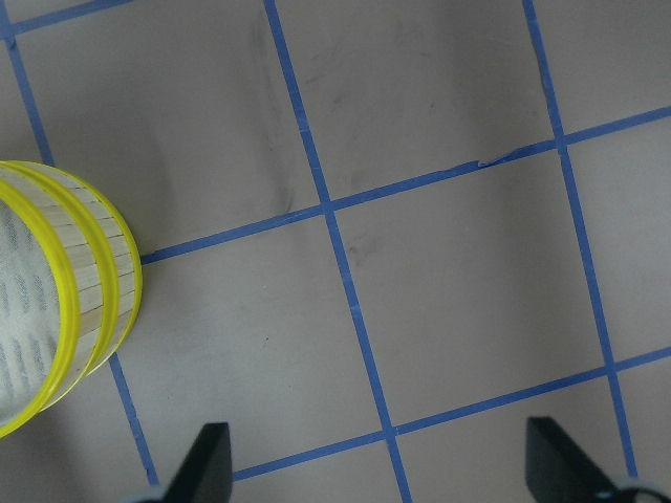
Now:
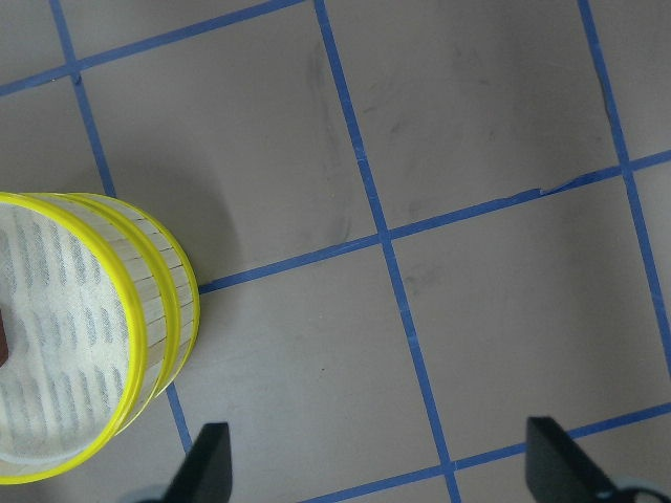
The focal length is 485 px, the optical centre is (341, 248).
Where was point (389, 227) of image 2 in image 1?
[332, 198]
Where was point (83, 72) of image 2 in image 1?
[18, 37]
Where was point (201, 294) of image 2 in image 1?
[144, 265]
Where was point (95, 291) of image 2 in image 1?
[28, 258]
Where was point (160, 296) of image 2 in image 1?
[96, 263]
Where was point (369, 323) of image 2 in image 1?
[312, 293]
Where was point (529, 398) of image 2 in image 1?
[468, 365]
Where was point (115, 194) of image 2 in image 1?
[54, 163]
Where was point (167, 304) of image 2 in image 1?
[103, 272]
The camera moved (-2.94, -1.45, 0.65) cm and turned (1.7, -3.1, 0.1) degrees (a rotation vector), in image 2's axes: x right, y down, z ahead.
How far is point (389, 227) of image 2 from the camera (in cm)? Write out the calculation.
In image 1: (332, 198)
Lens distortion: small
With the camera's turn undone = (332, 198) rotated by (-1.7, 3.1, -0.1) degrees = (358, 212)
Disparity in x = 358 - 389 = -31 px
Pixels from centre = 358 - 341 = 17 px
Depth = (focal length * move right - pixels from centre * move ahead) / disparity = (485 * (-2.94) - 17 * 0.65) / (-31) = (-1425.9 - 11.05) / (-31) = -1436.95 / (-31) = 46.4 cm
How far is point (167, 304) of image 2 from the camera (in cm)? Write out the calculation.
In image 1: (103, 272)
Lens distortion: small
With the camera's turn undone = (103, 272) rotated by (-1.7, 3.1, -0.1) degrees = (134, 286)
Disparity in x = 134 - 167 = -33 px
Pixels from centre = 134 - 341 = -207 px
Depth = (focal length * move right - pixels from centre * move ahead) / disparity = (485 * (-2.94) - (-207) * 0.65) / (-33) = (-1425.9 - (-134.55)) / (-33) = -1291.35 / (-33) = 39.1 cm
